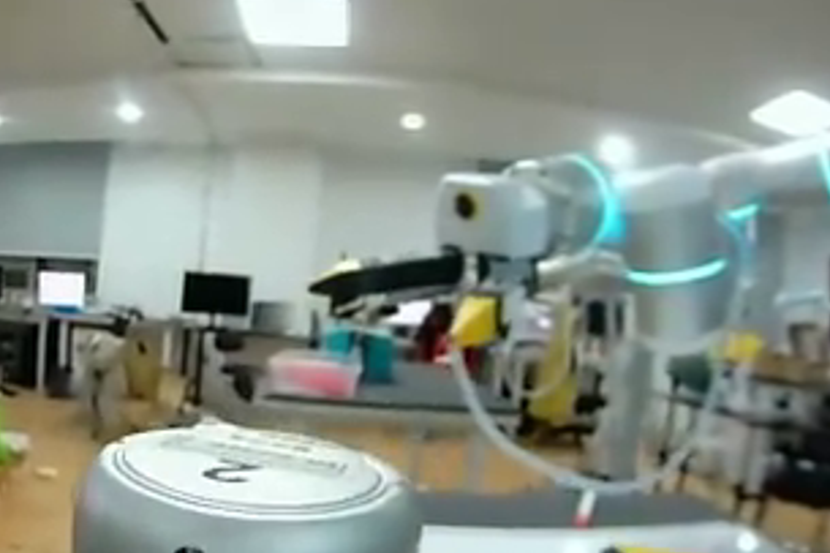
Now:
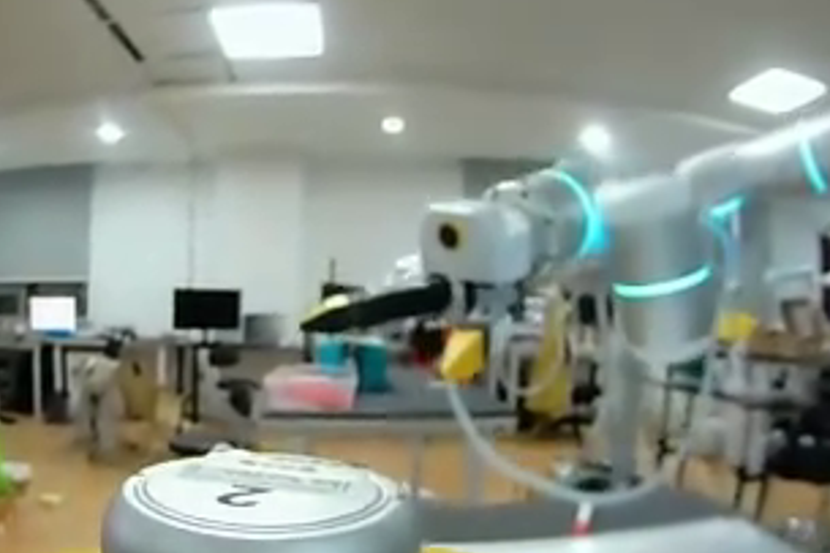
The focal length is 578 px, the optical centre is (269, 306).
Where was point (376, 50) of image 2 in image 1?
[399, 44]
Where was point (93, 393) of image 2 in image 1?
[97, 369]
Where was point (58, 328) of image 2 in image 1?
[66, 303]
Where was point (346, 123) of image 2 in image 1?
[366, 116]
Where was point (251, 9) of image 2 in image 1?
out of view
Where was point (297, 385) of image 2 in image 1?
[301, 369]
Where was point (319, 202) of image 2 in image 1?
[335, 194]
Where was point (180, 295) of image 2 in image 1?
[190, 278]
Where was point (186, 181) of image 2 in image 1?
[203, 164]
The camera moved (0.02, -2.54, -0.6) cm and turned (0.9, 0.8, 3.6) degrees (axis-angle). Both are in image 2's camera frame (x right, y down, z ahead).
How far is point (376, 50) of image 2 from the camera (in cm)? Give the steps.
Match in image 1: (399, 44)
Lens distortion: too large to triangulate
Estimated depth ≈ 331.9 cm
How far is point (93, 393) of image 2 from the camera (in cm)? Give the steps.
Match in image 1: (97, 369)
Lens distortion: small
Corrected for the turn = (97, 369) rotated by (-0.9, -0.8, -3.6) degrees = (92, 389)
Disparity in y = 389 - 393 = -4 px, too small to triangulate
Estimated depth ≈ 355.8 cm
